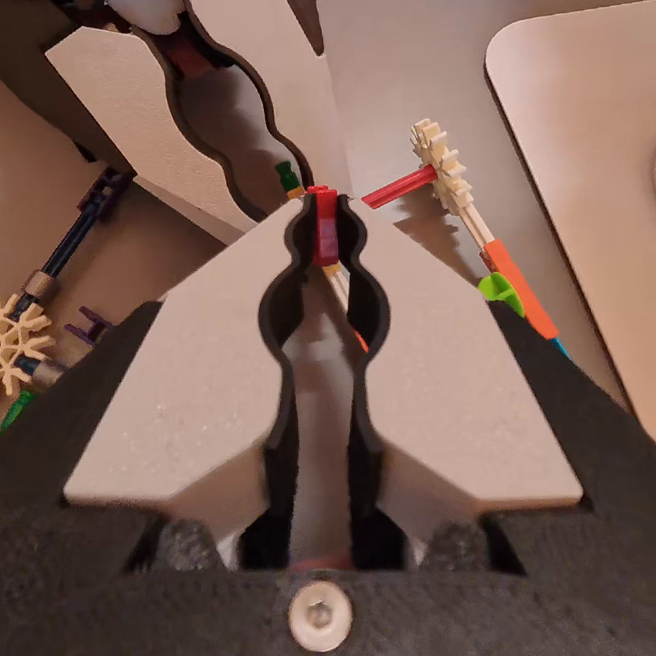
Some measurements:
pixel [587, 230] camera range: 20.3 cm.
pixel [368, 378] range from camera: 8.1 cm.
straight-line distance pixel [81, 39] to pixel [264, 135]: 9.4 cm.
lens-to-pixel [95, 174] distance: 21.6 cm.
